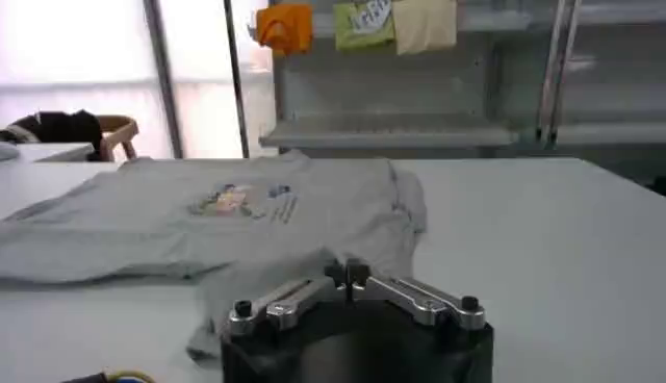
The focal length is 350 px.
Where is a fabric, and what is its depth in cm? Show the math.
Location: (424, 18)
Endpoints: (395, 27), (456, 27)
Size in the image = 456 − 395 = 61 px
True size ≈ 18.5 cm
Distance = focal length × true size / size in the image = 350 × 18.5 / 61 = 106.1 cm
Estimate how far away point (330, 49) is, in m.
1.457
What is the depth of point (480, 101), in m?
1.466
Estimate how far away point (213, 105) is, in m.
1.850
